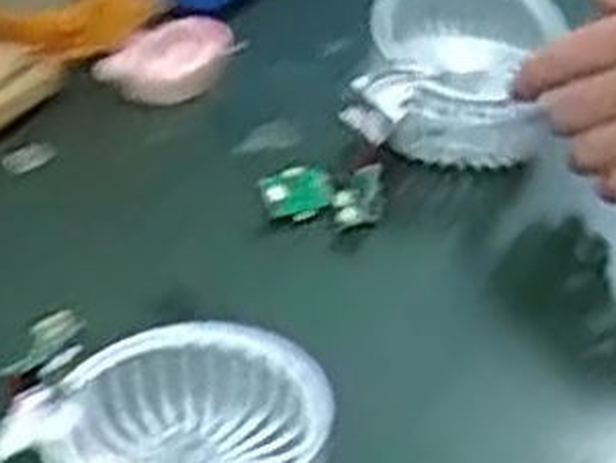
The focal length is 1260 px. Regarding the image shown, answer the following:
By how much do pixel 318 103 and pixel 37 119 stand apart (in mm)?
135

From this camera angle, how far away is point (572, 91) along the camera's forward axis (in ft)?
1.763

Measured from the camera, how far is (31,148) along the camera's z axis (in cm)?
59.5

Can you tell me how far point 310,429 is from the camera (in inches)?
16.94

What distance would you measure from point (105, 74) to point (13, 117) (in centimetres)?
6.6

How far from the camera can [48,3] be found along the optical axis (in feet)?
2.092

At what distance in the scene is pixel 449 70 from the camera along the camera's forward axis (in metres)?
0.612

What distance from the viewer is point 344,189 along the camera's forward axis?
562mm

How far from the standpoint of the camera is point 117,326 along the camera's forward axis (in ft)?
1.720

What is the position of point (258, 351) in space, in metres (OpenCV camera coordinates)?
(-0.017, 0.043, 0.455)

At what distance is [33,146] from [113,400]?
18.1 cm

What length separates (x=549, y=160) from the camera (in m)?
0.599

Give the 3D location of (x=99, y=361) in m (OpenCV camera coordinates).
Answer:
(-0.073, 0.046, 0.448)

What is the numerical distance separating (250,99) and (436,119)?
111mm

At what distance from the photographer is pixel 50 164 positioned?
60.3 centimetres

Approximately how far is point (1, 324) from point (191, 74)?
18.2cm

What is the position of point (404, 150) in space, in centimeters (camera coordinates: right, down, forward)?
(4.5, -3.8, 59.1)
